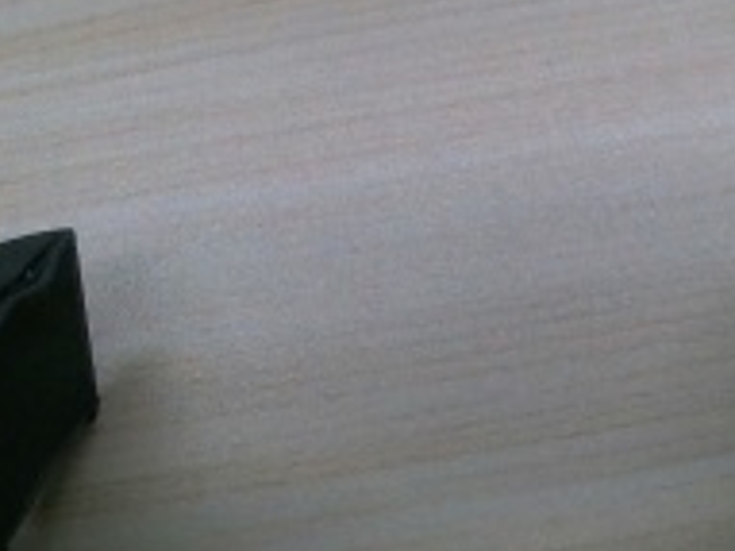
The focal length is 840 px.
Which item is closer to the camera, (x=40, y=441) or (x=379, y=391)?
(x=40, y=441)

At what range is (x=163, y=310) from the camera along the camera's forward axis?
106 mm

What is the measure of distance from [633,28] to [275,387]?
7.3cm

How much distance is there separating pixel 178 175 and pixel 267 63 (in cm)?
2.1

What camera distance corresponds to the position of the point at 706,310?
10.2 centimetres

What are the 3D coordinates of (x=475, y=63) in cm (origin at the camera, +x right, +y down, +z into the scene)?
(1.6, -3.1, 11.9)

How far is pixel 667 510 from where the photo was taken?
0.093m

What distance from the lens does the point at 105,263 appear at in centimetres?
10.9

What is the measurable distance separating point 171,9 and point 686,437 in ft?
0.307

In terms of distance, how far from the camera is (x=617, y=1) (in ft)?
0.400

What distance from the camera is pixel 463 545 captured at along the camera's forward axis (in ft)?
0.305

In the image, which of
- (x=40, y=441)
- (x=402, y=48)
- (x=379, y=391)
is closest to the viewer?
(x=40, y=441)

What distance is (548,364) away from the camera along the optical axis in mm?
100

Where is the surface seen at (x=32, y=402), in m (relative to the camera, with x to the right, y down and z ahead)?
(-0.030, 0.011, 0.077)

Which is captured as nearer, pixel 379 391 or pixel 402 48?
pixel 379 391

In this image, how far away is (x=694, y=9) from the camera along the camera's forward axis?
12.1cm

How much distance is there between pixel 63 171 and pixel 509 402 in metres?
0.067

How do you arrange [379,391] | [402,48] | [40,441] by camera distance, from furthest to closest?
[402,48] > [379,391] > [40,441]

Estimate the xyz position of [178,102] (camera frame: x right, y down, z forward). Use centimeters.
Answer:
(-2.7, -2.5, 11.9)

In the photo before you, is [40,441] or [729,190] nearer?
[40,441]

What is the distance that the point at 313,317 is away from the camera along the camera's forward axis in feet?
0.343

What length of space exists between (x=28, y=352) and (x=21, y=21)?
0.071m

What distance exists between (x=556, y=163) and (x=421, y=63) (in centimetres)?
2.5
